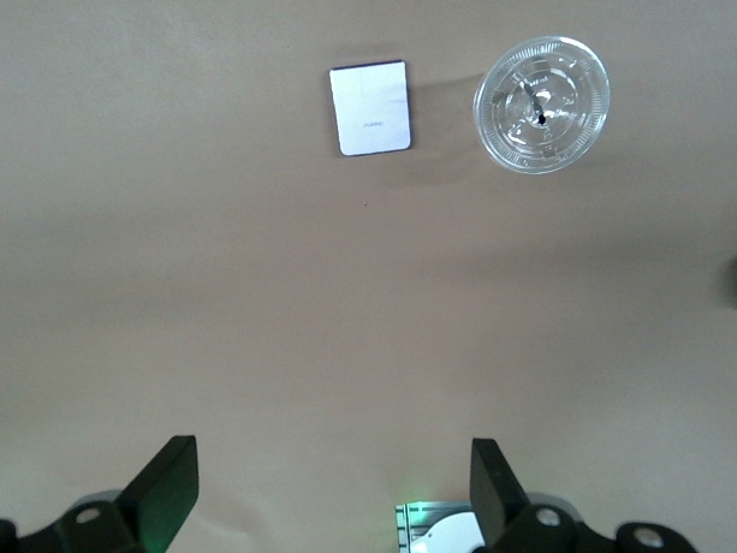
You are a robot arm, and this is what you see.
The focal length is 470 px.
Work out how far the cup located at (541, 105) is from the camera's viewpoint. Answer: 0.363 m
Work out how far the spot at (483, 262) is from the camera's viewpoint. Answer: 0.547 m
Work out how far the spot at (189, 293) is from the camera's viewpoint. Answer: 0.574 m
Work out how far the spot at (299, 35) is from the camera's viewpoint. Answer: 0.461 m
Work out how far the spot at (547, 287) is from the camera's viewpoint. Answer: 0.556 m
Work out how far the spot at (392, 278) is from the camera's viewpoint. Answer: 0.558 m
